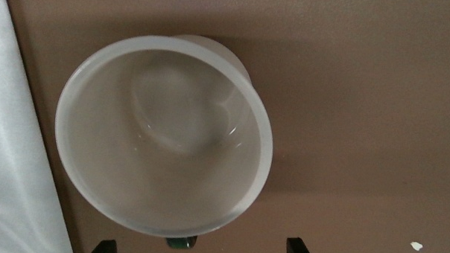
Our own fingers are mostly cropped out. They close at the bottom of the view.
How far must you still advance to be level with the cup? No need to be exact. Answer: 6cm.
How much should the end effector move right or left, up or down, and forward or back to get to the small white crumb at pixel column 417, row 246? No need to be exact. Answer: Right: 18cm / down: 4cm / forward: 7cm.
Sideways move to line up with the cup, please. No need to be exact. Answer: Left: 3cm.
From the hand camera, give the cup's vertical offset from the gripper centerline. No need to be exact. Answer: Up: 5cm.
